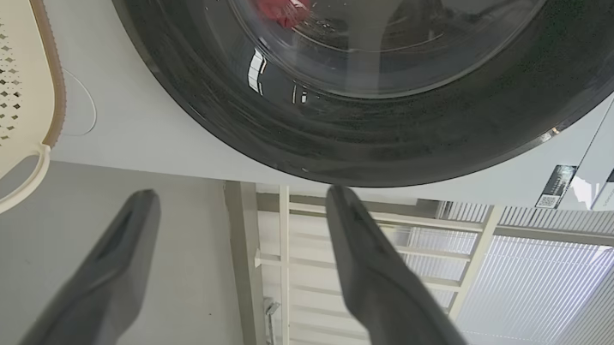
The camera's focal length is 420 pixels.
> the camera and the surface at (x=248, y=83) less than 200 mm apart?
No
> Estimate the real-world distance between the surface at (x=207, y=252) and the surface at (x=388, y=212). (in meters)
0.77 m
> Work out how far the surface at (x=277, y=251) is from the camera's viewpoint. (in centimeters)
199 cm
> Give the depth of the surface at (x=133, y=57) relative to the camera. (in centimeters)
44 cm
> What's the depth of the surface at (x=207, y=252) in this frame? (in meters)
1.47 m
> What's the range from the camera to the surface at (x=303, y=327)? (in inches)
91 in
